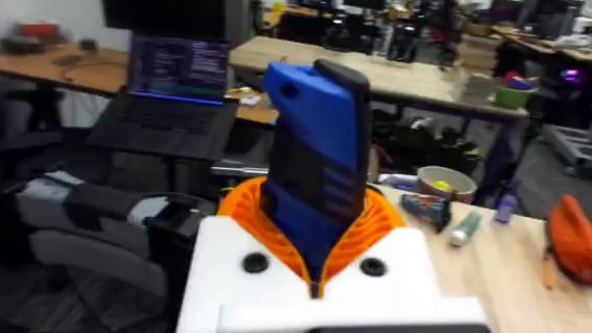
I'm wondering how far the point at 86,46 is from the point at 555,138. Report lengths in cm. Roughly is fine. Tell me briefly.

The real-world distance between the point at 555,138 and the point at 86,46 is approximately 373 centimeters.

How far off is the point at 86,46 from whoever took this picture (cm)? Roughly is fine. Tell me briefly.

From where the picture was taken, the point at 86,46 is about 203 centimeters away.

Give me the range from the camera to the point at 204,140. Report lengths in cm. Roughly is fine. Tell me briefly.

In camera coordinates, the point at 204,140 has a depth of 107 centimeters.

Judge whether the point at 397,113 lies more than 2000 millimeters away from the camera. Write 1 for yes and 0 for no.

1

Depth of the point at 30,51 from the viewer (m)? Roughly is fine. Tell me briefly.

Along the camera's viewing axis, the point at 30,51 is 1.88 meters out.

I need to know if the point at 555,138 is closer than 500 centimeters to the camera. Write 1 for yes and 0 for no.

1

